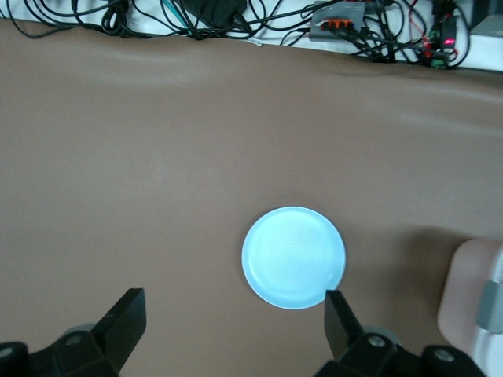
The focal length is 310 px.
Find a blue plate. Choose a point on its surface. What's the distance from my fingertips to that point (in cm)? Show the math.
Where the fingertips would meet: at (234, 306), depth ~ 16.4 cm
Blue plate: at (294, 254), depth ~ 56.6 cm
Forward = object depth - fingertip depth = 56.6 - 16.4 = 40.2 cm
Right of the fingertips ~ 8.5 cm
Down from the fingertips ~ 5.5 cm
Distance = sqrt(forward**2 + right**2 + down**2) = sqrt(40.2**2 + 8.5**2 + 5.5**2) = 41.5 cm
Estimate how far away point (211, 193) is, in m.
0.581
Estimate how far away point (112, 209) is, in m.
0.586
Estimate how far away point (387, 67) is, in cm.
58.2
